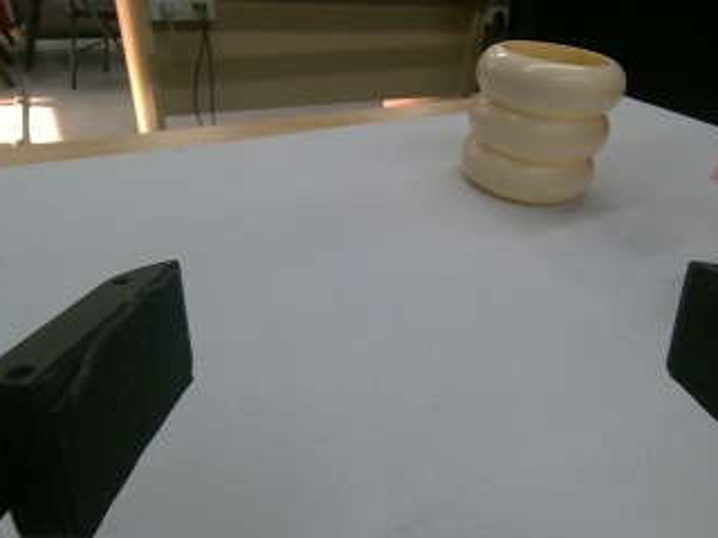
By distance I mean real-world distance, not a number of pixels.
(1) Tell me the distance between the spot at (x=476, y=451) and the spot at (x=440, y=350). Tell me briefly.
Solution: Around 5.4 cm.
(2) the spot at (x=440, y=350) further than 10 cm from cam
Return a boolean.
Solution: True
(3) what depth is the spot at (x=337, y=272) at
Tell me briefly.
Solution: Somewhere near 27.4 cm.
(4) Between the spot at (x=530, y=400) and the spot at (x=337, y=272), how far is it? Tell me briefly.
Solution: ~12.2 cm
